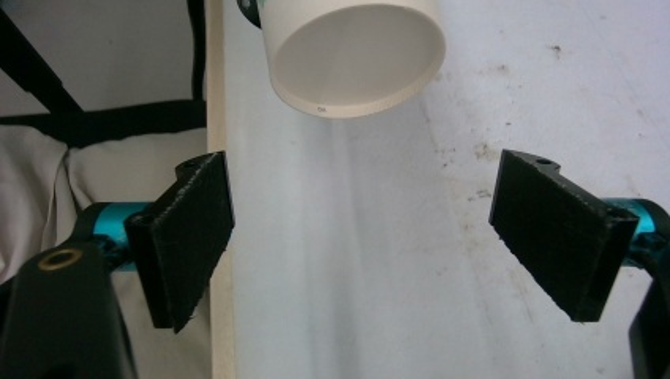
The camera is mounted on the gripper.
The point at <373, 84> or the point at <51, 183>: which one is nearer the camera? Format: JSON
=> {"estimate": "point at <373, 84>"}
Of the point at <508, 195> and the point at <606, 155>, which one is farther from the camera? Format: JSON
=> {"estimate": "point at <606, 155>"}
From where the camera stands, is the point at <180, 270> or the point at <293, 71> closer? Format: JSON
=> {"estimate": "point at <180, 270>"}
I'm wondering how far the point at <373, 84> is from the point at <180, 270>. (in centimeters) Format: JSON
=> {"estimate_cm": 8.0}
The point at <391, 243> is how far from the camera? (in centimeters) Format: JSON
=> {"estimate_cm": 20.9}
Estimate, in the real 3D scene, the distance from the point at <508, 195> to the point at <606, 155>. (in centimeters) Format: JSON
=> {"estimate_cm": 19.3}
